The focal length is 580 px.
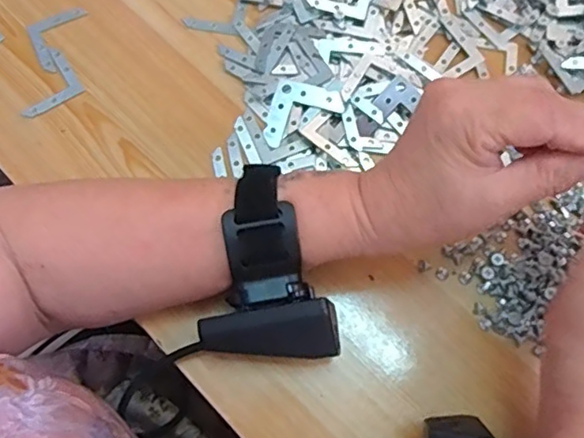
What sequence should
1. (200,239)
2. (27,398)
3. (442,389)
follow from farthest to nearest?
(442,389)
(200,239)
(27,398)

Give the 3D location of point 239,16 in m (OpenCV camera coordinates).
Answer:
(-0.037, -0.142, 0.397)

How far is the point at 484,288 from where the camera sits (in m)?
0.341

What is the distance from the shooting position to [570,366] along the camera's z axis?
0.256m

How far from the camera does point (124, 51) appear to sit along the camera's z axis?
38.6cm

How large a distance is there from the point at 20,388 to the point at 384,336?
0.637ft

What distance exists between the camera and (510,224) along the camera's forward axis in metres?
0.354

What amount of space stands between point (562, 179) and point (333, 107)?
152mm

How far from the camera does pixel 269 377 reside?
0.326m

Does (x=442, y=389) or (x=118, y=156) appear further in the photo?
(x=118, y=156)

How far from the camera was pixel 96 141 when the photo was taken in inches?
14.49

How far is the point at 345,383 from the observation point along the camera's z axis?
325 mm

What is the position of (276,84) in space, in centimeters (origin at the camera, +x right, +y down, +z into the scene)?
(-1.0, -8.8, 37.2)

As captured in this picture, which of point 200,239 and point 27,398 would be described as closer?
point 27,398

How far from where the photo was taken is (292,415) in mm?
321

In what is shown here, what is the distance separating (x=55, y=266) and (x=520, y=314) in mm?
252

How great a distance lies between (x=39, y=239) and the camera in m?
0.275

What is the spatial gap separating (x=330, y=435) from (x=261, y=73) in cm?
22.5

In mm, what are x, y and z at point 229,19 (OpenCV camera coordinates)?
(-44, -141, 400)

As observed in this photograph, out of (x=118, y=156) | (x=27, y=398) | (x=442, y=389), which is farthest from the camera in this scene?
(x=118, y=156)

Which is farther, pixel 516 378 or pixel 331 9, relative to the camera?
pixel 331 9

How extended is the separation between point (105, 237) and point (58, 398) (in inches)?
3.28

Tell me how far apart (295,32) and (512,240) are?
0.194m
